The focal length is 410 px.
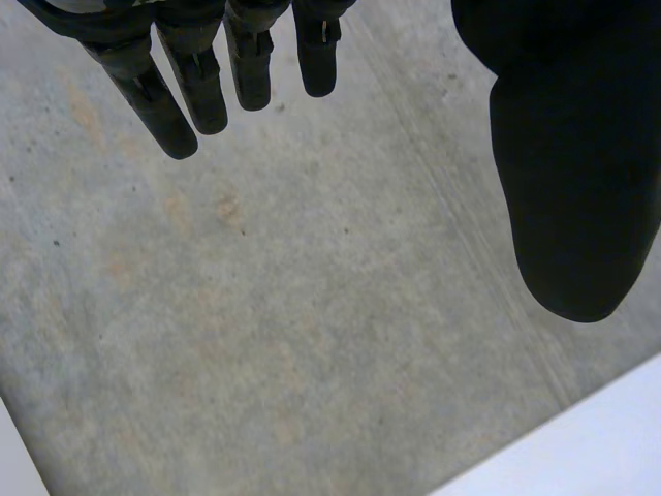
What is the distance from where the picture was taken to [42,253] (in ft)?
1.538

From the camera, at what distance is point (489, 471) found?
1.495 ft

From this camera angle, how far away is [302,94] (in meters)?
0.499

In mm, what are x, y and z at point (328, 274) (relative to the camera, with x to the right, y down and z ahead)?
(-3, 27, 485)

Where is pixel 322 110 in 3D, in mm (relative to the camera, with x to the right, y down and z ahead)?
(-11, -174, 499)

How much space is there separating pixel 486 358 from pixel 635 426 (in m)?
0.154

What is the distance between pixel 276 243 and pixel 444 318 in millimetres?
222

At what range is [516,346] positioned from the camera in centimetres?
49.2

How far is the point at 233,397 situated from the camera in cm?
47.0

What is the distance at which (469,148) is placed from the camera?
505 mm

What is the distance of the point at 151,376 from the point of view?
46.6 centimetres

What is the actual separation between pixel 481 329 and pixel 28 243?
546 millimetres

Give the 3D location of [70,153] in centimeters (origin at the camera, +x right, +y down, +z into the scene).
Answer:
(-31.1, -11.7, 47.9)

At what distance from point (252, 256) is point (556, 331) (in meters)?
0.381

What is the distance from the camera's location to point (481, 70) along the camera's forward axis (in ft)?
1.683

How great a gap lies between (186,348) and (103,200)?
200mm

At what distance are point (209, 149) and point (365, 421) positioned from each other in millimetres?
374

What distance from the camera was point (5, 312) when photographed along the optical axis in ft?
1.512
